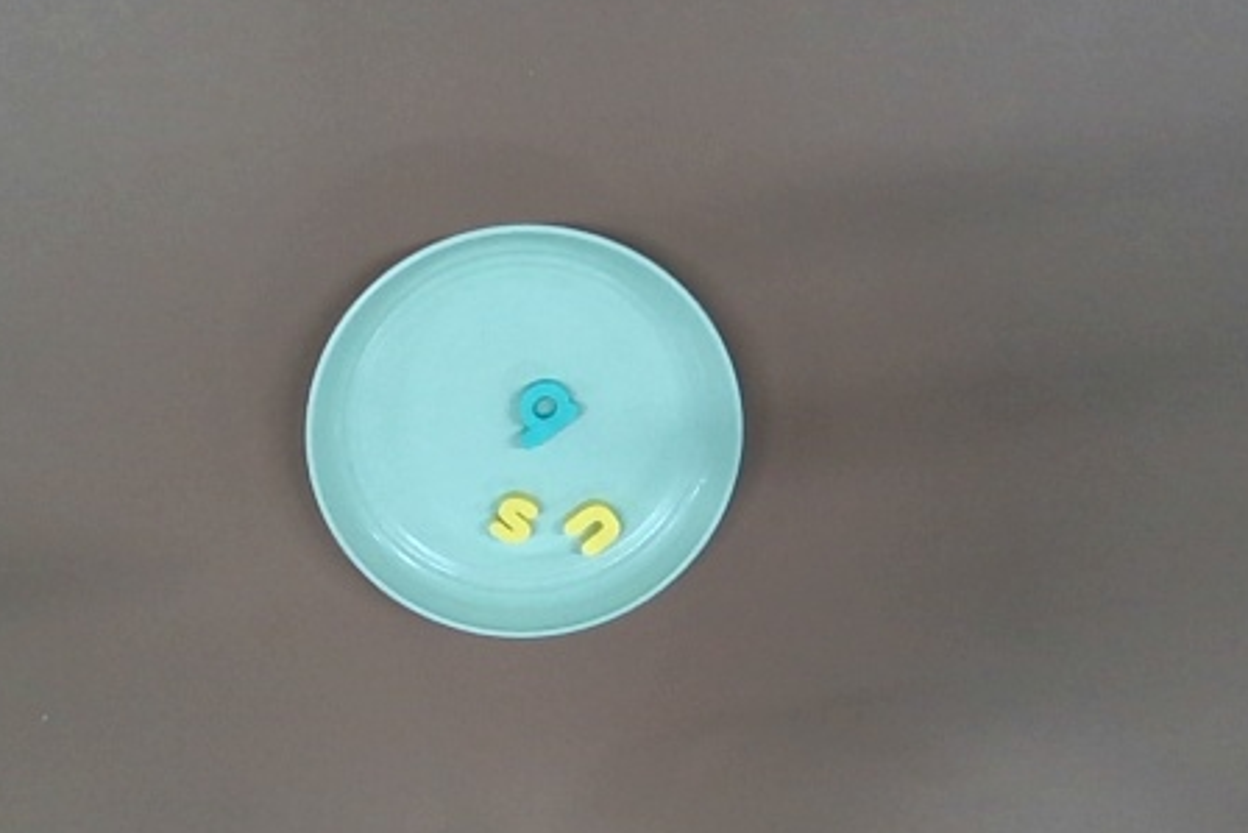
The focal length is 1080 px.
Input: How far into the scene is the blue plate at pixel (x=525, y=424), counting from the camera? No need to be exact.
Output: ~51cm
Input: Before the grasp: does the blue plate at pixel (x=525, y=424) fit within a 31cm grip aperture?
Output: yes
